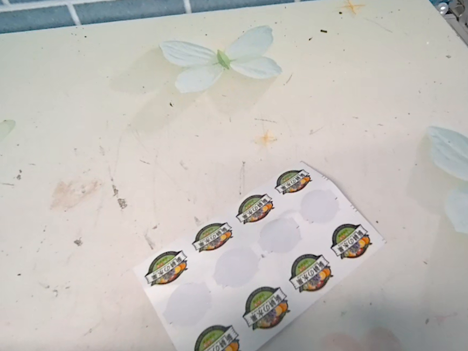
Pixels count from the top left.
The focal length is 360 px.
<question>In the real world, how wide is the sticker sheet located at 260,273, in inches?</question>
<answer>About 2.7 inches.</answer>
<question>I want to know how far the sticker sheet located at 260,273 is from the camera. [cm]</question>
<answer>I'd say 19.4 centimetres.</answer>
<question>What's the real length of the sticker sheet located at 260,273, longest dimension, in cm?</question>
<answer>Somewhere around 12.4 centimetres.</answer>
